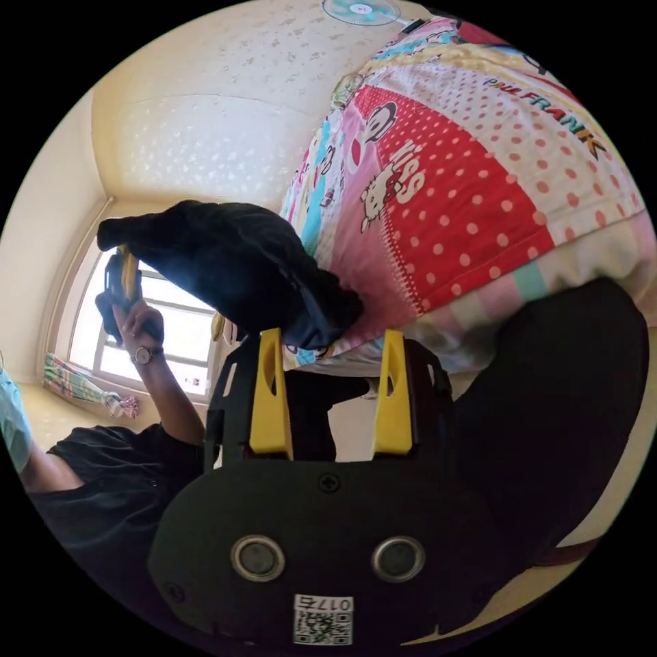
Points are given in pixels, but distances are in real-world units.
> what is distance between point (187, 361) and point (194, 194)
1565 mm
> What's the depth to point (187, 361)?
1395 mm
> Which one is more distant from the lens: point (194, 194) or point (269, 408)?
point (194, 194)
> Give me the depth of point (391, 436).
61 mm
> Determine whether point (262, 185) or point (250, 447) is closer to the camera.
point (250, 447)
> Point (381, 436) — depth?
62 mm
